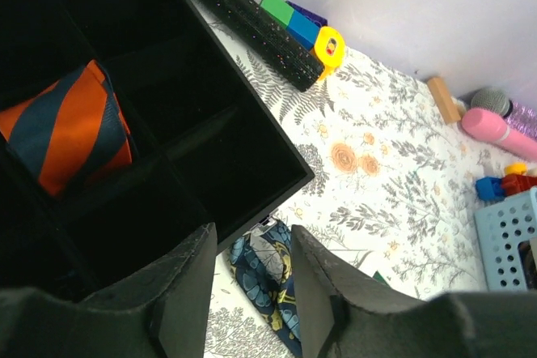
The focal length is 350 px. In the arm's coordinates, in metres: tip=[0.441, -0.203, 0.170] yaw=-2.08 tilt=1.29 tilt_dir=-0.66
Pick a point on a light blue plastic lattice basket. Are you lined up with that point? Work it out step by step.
Light blue plastic lattice basket: at (508, 220)
Where the gripper would land if lowered straight down: (163, 276)
Gap right in the image ≈ 0.424 m
Gap up in the image ≈ 0.089 m
Image right, in the arm's axes = (cos(yaw), sin(yaw)) = (cos(-2.08), sin(-2.08)) = (-0.487, -0.873)
Image up, in the arm's axes = (-sin(yaw), cos(yaw)) = (0.873, -0.487)
Move = gap right × image right + gap up × image up = 0.424 × (-0.487, -0.873) + 0.089 × (0.873, -0.487) = (-0.129, -0.413) m
New position = tip + move = (0.441, -0.203) + (-0.129, -0.413) = (0.312, -0.616) m
Length of the move = √((-0.129)² + (-0.413)²) = 0.433 m
Lined up (within 0.02 m)? 0.433 ≥ 0.02, so no
